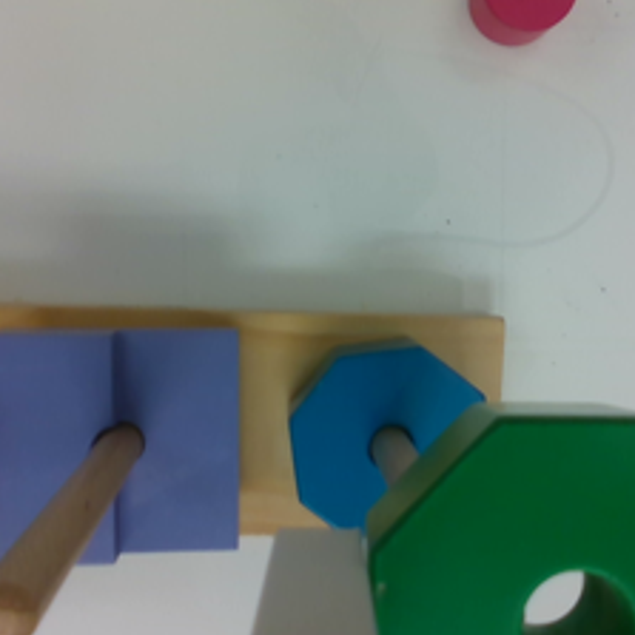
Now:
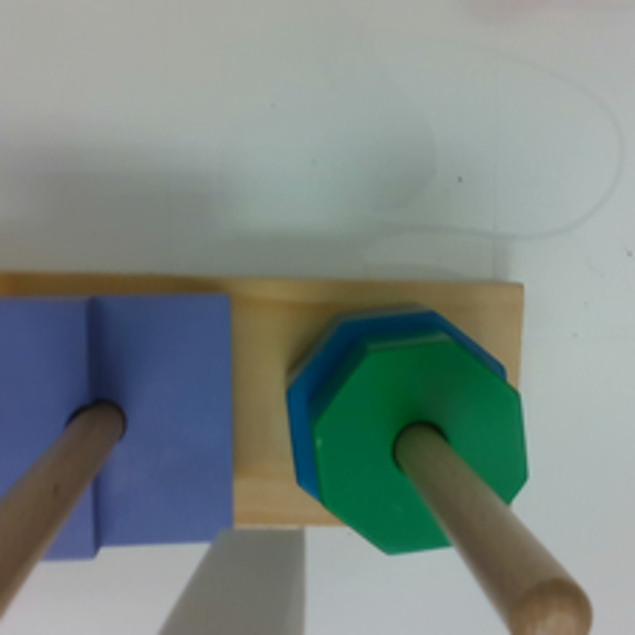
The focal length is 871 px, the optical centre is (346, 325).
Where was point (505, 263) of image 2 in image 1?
[489, 298]
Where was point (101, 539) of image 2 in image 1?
[120, 546]
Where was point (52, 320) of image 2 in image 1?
[81, 352]
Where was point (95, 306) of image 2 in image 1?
[119, 339]
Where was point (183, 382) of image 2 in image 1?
[195, 407]
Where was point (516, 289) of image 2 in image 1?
[498, 322]
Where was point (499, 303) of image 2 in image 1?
[482, 335]
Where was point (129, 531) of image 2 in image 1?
[146, 539]
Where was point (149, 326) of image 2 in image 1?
[166, 357]
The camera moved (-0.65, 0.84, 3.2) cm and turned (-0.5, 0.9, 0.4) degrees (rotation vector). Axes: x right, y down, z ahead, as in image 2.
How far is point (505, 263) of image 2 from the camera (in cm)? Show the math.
In image 1: (489, 298)
Lens distortion: small
Corrected for the turn = (489, 298) rotated by (0.5, -0.9, -0.4) degrees = (475, 290)
Parallax in x = 475 - 505 = -30 px
Pixels from centre = 475 - 346 = 129 px
Depth = (focal length · move right - pixels from centre · move ahead) / parallax = (871 · (-0.65) - 129 · 3.2) / (-30) = (-566.15 - 412.8) / (-30) = -978.95 / (-30) = 32.6 cm
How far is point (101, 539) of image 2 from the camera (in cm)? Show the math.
In image 1: (120, 546)
Lens distortion: small
Corrected for the turn = (120, 546) rotated by (0.5, -0.9, -0.4) degrees = (107, 540)
Parallax in x = 107 - 101 = 6 px, too small to triangulate
Depth by eye ≈ 26.6 cm
